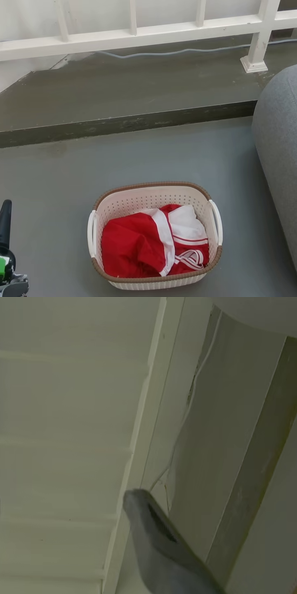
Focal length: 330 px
Weighing the spot at pixel (198, 505) against the spot at pixel (272, 590) for camera distance, the nearer is the spot at pixel (272, 590).
Judging by eye, the spot at pixel (12, 592) is 0.83 metres from the camera.
Comparing how far the spot at pixel (178, 426) and the spot at pixel (206, 510) are from the camera, the nearer is the spot at pixel (206, 510).
The distance from the camera to the spot at pixel (161, 563) is 0.08 metres.
In camera coordinates, the spot at pixel (293, 318) has a depth of 0.34 metres.
Taking depth into account, the spot at pixel (293, 318) and the spot at pixel (206, 510) are 0.50 metres apart.
